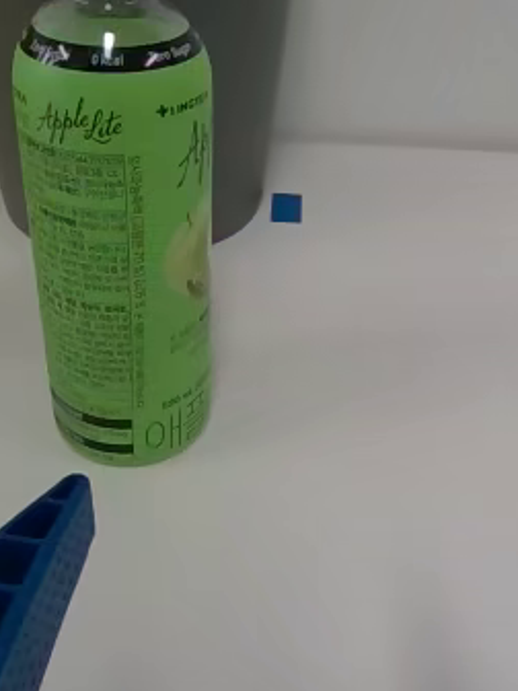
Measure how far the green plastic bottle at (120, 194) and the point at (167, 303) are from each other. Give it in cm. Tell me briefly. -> distance from the green plastic bottle at (120, 194) to the point at (167, 303) is roughly 4.9 centimeters
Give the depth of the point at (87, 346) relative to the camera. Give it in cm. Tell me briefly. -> The camera sees the point at (87, 346) at a depth of 29.2 centimeters.
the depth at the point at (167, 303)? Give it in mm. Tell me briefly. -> The camera sees the point at (167, 303) at a depth of 285 millimeters.
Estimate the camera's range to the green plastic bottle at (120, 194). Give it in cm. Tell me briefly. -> The camera is separated from the green plastic bottle at (120, 194) by 25.0 centimeters.
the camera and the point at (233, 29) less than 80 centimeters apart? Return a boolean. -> True
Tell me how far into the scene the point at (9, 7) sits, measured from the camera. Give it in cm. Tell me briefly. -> The estimated depth of the point at (9, 7) from the camera is 36.3 centimeters.
